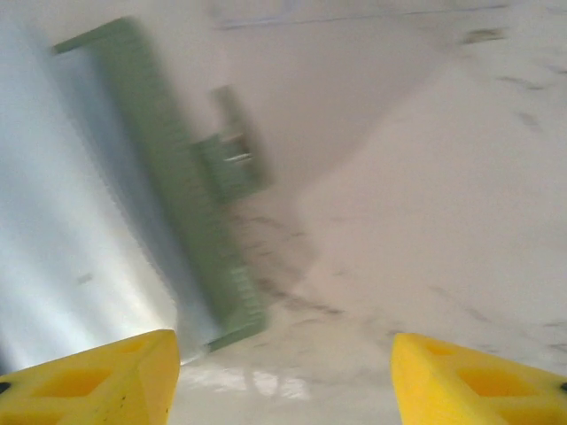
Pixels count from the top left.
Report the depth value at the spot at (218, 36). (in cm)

Roughly 10.9 centimeters

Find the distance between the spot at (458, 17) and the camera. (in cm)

Roughly 11.6 centimeters

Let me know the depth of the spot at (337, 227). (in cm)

Roughly 11.7 centimeters

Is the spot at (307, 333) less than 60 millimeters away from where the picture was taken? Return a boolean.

False

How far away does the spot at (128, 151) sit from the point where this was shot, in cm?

Roughly 10.9 centimeters

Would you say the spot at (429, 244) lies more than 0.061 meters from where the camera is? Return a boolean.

True

